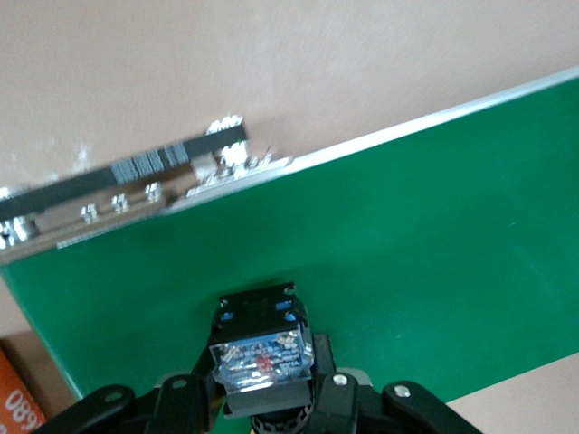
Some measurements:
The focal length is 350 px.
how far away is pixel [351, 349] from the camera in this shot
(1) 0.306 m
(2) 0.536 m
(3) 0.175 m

(3) 0.175 m

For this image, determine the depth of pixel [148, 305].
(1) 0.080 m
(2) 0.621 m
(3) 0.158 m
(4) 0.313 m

(3) 0.158 m

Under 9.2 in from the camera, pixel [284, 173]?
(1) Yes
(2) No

(1) Yes

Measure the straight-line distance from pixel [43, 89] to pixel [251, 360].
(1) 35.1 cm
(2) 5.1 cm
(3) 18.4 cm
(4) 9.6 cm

(3) 18.4 cm

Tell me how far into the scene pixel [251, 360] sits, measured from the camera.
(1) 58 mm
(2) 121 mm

(2) 121 mm

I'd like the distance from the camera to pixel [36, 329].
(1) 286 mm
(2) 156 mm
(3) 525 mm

(2) 156 mm

